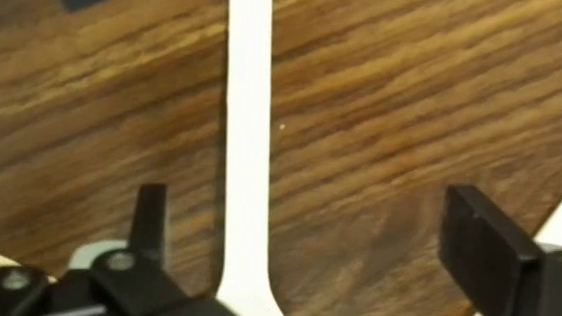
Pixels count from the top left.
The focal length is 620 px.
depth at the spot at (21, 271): 11 centimetres
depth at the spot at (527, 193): 19 centimetres
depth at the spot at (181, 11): 16 centimetres
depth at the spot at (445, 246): 17 centimetres
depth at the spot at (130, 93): 17 centimetres
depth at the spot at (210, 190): 18 centimetres
